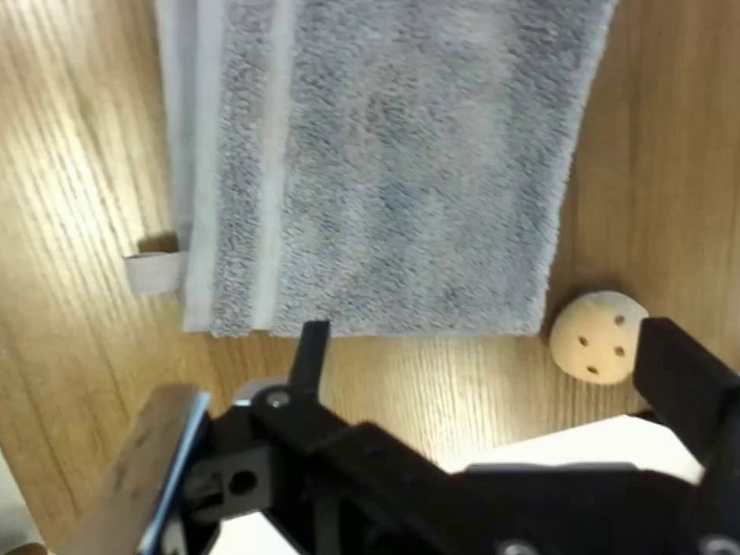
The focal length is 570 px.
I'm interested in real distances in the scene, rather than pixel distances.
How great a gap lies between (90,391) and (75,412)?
0.56 inches

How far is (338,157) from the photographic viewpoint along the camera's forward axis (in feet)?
0.824

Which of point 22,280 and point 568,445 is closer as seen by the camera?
point 22,280

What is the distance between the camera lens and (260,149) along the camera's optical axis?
24.7cm

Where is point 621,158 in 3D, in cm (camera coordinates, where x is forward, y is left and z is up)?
(28.8, -13.0, 6.2)

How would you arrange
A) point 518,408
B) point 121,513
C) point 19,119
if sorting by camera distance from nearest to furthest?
1. point 121,513
2. point 19,119
3. point 518,408

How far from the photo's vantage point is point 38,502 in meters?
0.300

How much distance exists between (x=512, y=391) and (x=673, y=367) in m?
0.197

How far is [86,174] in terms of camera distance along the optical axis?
245 millimetres

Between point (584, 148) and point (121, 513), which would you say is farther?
point (584, 148)

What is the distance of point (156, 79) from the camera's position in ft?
0.776

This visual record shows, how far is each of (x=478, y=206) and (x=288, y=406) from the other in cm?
17.4

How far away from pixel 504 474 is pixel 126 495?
0.060 m

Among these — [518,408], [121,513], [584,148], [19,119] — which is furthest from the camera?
[518,408]

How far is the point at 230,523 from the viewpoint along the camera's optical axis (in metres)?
0.319

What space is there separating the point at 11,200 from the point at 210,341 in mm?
104

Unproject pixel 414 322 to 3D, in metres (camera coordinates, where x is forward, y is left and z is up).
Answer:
(0.272, -0.022, -0.022)

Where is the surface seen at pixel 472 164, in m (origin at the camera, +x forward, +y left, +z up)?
(0.258, -0.047, 0.052)

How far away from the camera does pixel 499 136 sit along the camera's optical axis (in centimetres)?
25.8

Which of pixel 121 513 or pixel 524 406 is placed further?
pixel 524 406

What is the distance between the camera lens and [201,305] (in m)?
0.265

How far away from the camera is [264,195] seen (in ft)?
0.828

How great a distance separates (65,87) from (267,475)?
19.4cm
